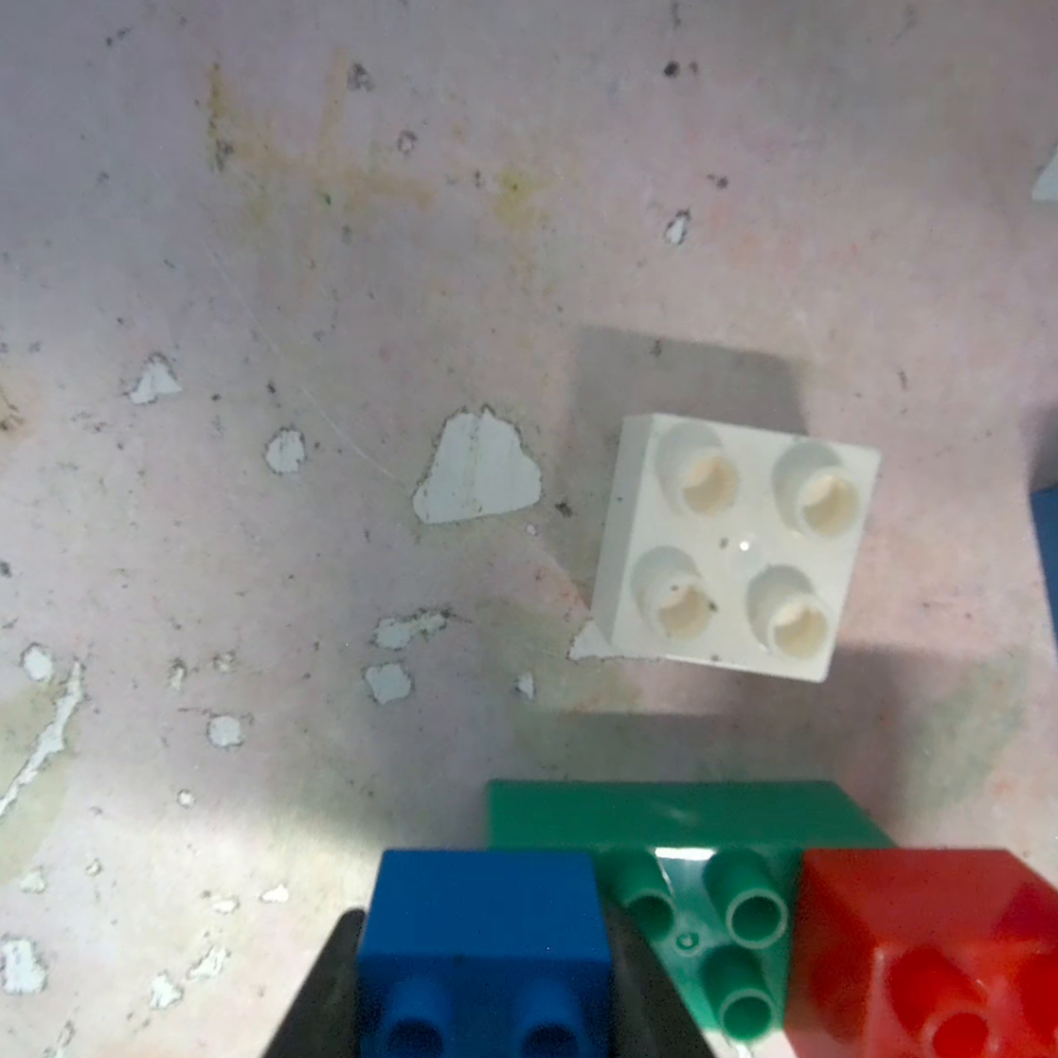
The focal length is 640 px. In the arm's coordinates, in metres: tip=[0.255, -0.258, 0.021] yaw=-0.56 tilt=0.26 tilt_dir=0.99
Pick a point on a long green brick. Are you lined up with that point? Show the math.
Long green brick: at (677, 811)
Spot straight below the gripper: (485, 917)
Error right in the image ~ 0.030 m
Error up in the image ~ 0.013 m
Image right, in the arm's axes = (cos(yaw), sin(yaw)) = (cos(-0.56), sin(-0.56)) = (0.847, -0.531)
Image up, in the arm's axes = (-sin(yaw), cos(yaw)) = (0.531, 0.847)
Move = error right * image right + error up * image up = 0.030 * (0.847, -0.531) + 0.013 * (0.531, 0.847) = (0.032, -0.005) m
New position = tip + move = (0.255, -0.258) + (0.032, -0.005) = (0.287, -0.263) m
Length of the move = sqrt(0.032**2 + (-0.005)**2) = 0.032 m
Lined up (within 0.02 m)? 0.032 >= 0.02, so no
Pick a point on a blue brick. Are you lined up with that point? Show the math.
Blue brick: at (487, 950)
Spot straight below the gripper: (485, 917)
Error right in the image ~ 0.001 m
Error up in the image ~ 0.012 m (measured in the arm's xy plane; from this camera angle, the point appears below the landing spot)
Image right, in the arm's axes = (cos(yaw), sin(yaw)) = (cos(-0.56), sin(-0.56)) = (0.847, -0.531)
Image up, in the arm's axes = (-sin(yaw), cos(yaw)) = (0.531, 0.847)
Move = error right * image right + error up * image up = 0.001 * (0.847, -0.531) + 0.012 * (0.531, 0.847) = (0.007, 0.010) m
New position = tip + move = (0.255, -0.258) + (0.007, 0.010) = (0.262, -0.248) m
Length of the move = sqrt(0.007**2 + 0.010**2) = 0.012 m
Lined up (within 0.02 m)? 0.012 < 0.02, so yes
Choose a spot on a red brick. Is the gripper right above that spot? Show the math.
Red brick: at (956, 959)
Spot straight below the gripper: (485, 917)
Error right in the image ~ 0.057 m
Error up in the image ~ 0.009 m (measured in the arm's xy plane; from this camera angle, the point appears below the landing spot)
Image right, in the arm's axes = (cos(yaw), sin(yaw)) = (cos(-0.56), sin(-0.56)) = (0.847, -0.531)
Image up, in the arm's axes = (-sin(yaw), cos(yaw)) = (0.531, 0.847)
Move = error right * image right + error up * image up = 0.057 * (0.847, -0.531) + 0.009 * (0.531, 0.847) = (0.053, -0.023) m
New position = tip + move = (0.255, -0.258) + (0.053, -0.023) = (0.308, -0.281) m
Length of the move = sqrt(0.053**2 + (-0.023)**2) = 0.058 m
Lined up (within 0.02 m)? 0.058 >= 0.02, so no
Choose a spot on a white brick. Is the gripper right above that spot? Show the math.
White brick: at (738, 546)
Spot straight below the gripper: (485, 917)
Error right in the image ~ 0.034 m
Error up in the image ~ 0.052 m
Image right, in the arm's axes = (cos(yaw), sin(yaw)) = (cos(-0.56), sin(-0.56)) = (0.847, -0.531)
Image up, in the arm's axes = (-sin(yaw), cos(yaw)) = (0.531, 0.847)
Move = error right * image right + error up * image up = 0.034 * (0.847, -0.531) + 0.052 * (0.531, 0.847) = (0.056, 0.026) m
New position = tip + move = (0.255, -0.258) + (0.056, 0.026) = (0.311, -0.232) m
Length of the move = sqrt(0.056**2 + 0.026**2) = 0.062 m
Lined up (within 0.02 m)? 0.062 >= 0.02, so no
